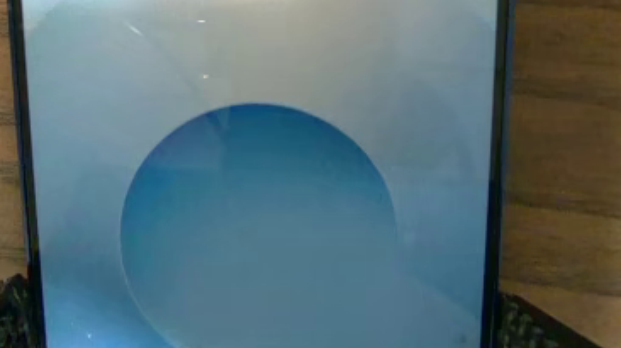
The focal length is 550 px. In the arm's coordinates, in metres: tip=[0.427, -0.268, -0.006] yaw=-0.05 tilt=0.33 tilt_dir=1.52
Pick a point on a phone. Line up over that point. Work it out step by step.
Phone: at (258, 167)
Going straight down, the gripper lands at: (256, 327)
Gap right in the image ≈ 0.001 m
Gap up in the image ≈ 0.029 m
Image right, in the arm's axes = (cos(yaw), sin(yaw)) = (cos(-0.05), sin(-0.05)) = (0.999, -0.050)
Image up, in the arm's axes = (-sin(yaw), cos(yaw)) = (0.050, 0.999)
Move = gap right × image right + gap up × image up = 0.001 × (0.999, -0.050) + 0.029 × (0.050, 0.999) = (0.002, 0.029) m
Target = tip + move = (0.427, -0.268) + (0.002, 0.029) = (0.429, -0.239) m
Distance to move = √(0.002² + 0.029²) = 0.029 m
Lined up to begin with (within 0.02 m)? 0.029 ≥ 0.02, so no
